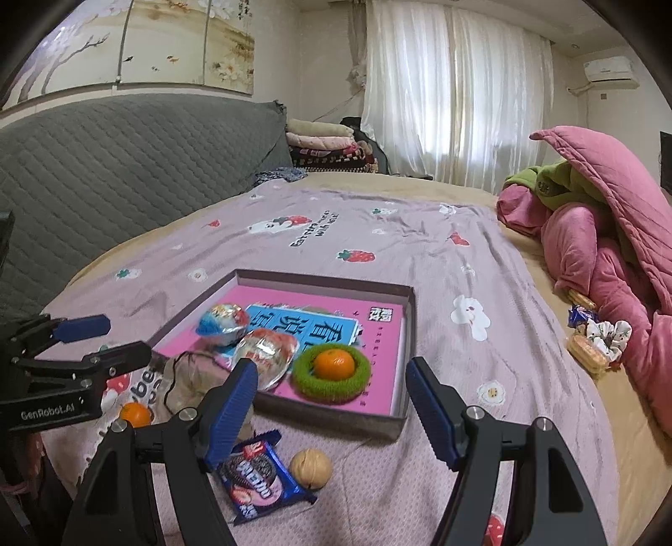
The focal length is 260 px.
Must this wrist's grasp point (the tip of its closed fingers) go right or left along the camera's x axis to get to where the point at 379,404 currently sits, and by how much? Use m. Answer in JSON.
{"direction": "right", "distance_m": 0.042}

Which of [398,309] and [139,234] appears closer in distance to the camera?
[398,309]

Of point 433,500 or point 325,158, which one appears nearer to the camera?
point 433,500

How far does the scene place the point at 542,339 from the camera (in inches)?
10.66

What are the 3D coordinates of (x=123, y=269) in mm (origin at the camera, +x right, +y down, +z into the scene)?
(-521, -62, 481)

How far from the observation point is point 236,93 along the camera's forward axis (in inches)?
51.51

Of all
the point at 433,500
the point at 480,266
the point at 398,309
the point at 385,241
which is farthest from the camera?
the point at 385,241

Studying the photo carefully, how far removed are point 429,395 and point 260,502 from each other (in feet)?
0.506

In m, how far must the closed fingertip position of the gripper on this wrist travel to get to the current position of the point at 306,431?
0.120

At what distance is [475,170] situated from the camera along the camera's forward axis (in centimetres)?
221.3

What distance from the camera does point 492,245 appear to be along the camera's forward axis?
54.4cm

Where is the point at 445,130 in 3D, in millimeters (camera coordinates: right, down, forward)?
(1160, -1692, 2092)

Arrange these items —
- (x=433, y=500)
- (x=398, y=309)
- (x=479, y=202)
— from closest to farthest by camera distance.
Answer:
(x=433, y=500) → (x=398, y=309) → (x=479, y=202)

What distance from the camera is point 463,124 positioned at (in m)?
1.982

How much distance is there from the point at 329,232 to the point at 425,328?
0.380m

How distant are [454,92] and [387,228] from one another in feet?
8.134

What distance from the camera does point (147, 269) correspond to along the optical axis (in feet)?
1.572

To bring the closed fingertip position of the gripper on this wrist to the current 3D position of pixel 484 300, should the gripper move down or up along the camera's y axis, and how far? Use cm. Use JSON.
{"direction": "up", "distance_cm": 2.6}

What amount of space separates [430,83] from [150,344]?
299.5 centimetres

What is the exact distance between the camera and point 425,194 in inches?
43.30

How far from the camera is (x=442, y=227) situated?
0.655 metres

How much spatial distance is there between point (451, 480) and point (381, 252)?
460 mm

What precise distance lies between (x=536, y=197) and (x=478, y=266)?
530 millimetres

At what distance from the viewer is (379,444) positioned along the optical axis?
197 millimetres

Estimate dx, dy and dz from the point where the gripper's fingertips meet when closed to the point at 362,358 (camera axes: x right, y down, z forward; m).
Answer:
(0.028, 0.028, 0.124)

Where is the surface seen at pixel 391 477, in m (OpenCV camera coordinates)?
(0.046, 0.148, 0.165)

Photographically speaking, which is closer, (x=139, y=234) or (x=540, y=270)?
(x=540, y=270)
